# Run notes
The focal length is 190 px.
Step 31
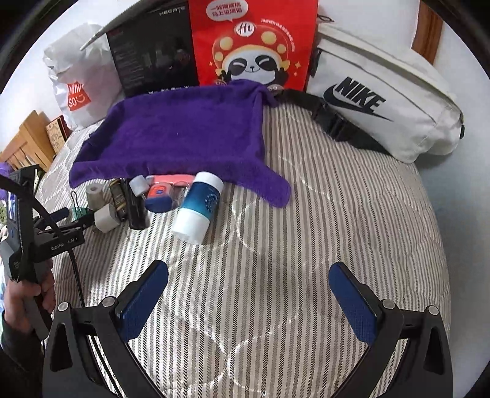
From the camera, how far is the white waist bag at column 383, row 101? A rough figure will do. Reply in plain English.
Around 22 cm.
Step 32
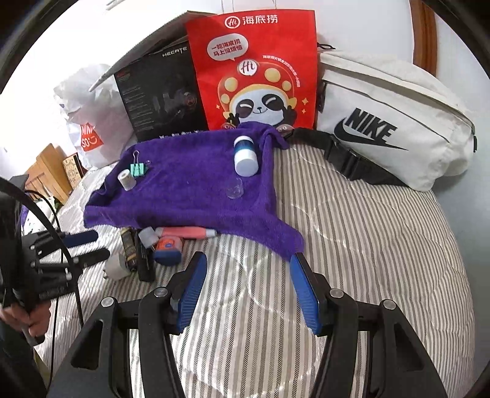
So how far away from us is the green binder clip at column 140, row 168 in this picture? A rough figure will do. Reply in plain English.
Its depth is about 34 cm.
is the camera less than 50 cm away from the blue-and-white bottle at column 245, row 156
Yes
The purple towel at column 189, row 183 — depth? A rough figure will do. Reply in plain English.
30 cm from the camera.
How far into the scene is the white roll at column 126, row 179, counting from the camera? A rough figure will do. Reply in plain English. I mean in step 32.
30 cm or so.
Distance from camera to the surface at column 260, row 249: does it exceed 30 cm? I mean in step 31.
No
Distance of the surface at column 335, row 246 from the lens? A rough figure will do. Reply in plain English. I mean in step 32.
Its depth is about 21 cm.
